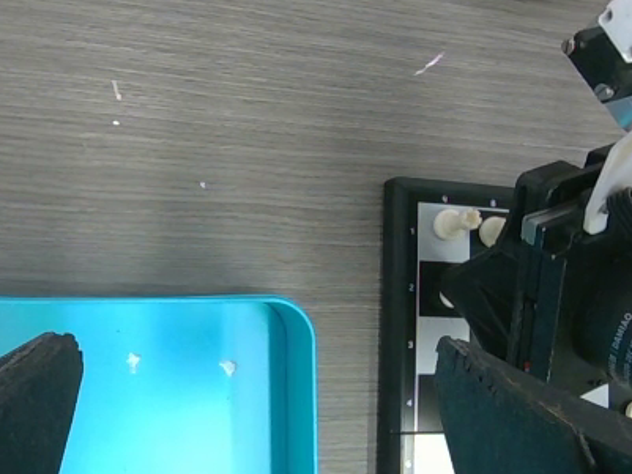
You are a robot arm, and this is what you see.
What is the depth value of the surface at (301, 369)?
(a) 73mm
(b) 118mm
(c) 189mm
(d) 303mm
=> d
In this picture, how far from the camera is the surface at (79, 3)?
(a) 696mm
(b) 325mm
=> b
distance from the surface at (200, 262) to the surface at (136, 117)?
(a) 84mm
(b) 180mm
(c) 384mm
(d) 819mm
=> a
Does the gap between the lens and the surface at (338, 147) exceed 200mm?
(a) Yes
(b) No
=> a
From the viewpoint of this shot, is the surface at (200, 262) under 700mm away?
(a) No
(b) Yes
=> b
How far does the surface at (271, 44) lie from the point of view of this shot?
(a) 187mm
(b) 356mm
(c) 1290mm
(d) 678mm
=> b
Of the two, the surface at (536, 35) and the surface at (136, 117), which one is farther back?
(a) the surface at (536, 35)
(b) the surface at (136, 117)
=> a
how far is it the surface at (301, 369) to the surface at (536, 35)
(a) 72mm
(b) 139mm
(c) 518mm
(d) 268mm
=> d
